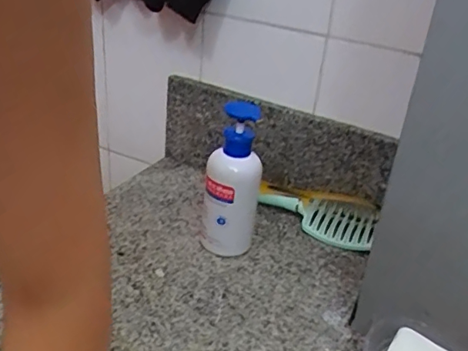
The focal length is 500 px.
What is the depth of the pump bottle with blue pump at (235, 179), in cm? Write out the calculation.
Edges: (239, 100), (227, 256)
True size ≈ 20.3 cm
Size in the image = √((239 − 227)² + (256 − 100)²) = 156 px
Depth = focal length × true size ÷ size in the image = 500 × 20.3 ÷ 156 = 65.1 cm
